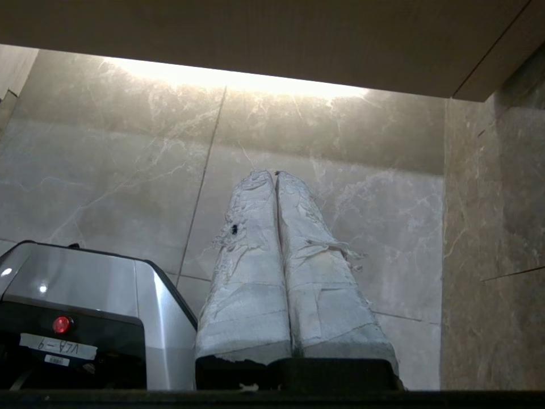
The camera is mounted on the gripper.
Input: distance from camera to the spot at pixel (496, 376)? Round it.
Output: 0.59m
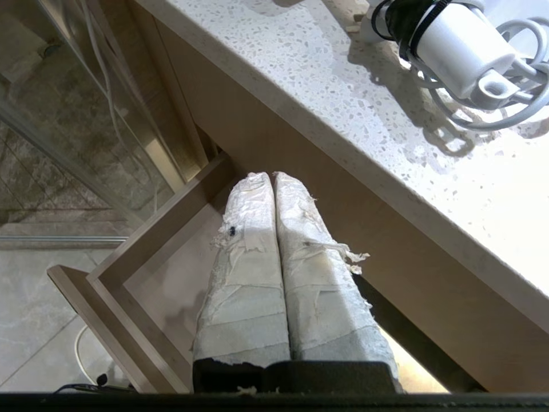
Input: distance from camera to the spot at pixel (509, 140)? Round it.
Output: 0.28m
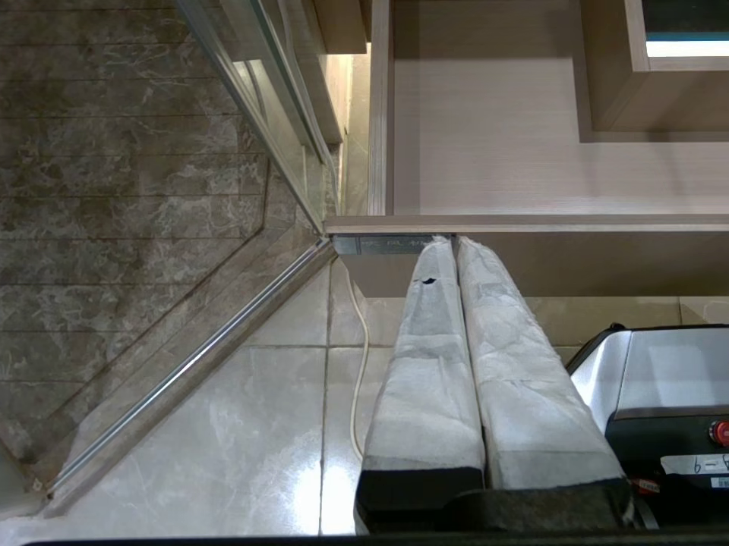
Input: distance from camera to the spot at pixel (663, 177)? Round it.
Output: 0.57m
